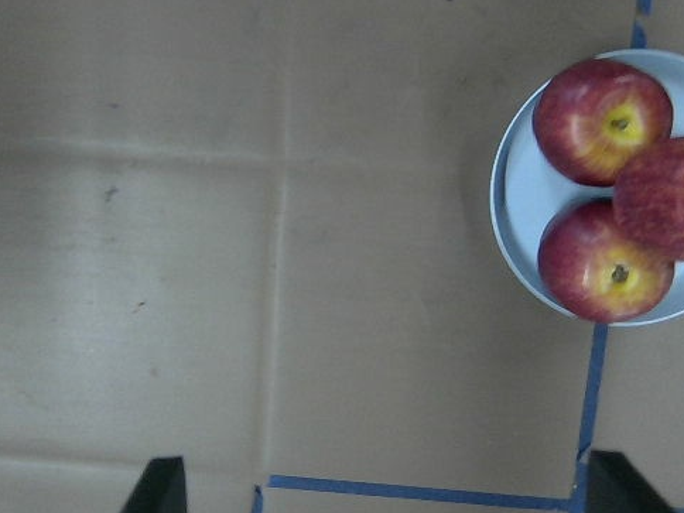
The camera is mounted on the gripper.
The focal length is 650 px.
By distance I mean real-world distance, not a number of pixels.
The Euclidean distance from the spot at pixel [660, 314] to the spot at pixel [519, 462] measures 148 mm.
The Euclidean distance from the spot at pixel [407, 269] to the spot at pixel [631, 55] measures 202 mm.
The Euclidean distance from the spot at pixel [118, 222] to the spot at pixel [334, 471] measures 241 mm.
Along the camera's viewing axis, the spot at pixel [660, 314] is 452 mm out.
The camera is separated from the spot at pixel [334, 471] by 493 mm.
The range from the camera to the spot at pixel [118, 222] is 462 mm.
